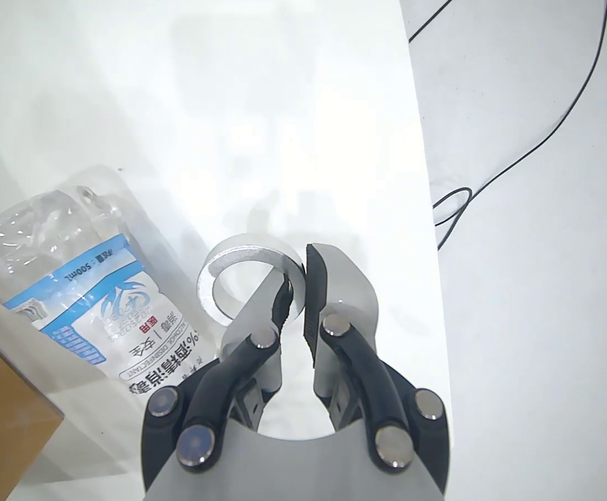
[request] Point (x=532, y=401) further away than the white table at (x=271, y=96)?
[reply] Yes.
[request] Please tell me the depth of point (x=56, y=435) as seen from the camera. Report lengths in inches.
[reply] Approximately 9.8 inches.
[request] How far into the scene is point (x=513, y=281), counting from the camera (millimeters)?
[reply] Approximately 805 millimeters.
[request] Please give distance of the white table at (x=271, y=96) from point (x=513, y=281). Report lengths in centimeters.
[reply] Approximately 96.0 centimeters.
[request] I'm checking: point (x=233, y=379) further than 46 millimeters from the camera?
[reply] Yes.
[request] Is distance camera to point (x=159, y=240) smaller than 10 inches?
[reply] Yes.
